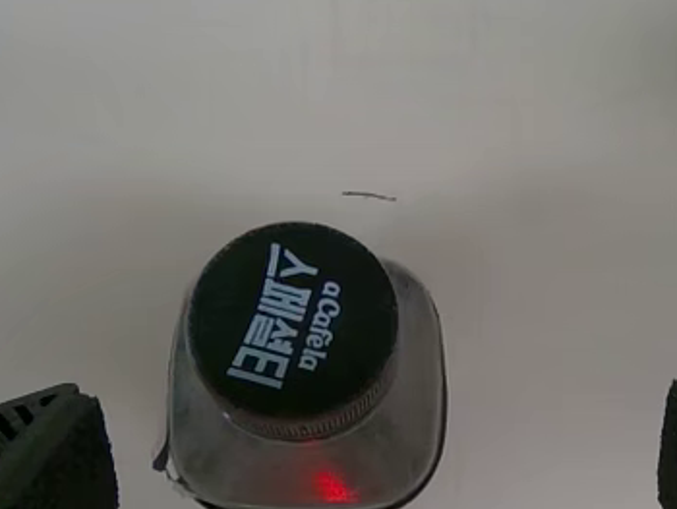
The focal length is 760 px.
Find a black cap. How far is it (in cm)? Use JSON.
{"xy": [291, 326], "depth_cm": 13.7}
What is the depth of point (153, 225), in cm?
31.0
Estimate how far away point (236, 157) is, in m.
0.322
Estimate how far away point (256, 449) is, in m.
0.156
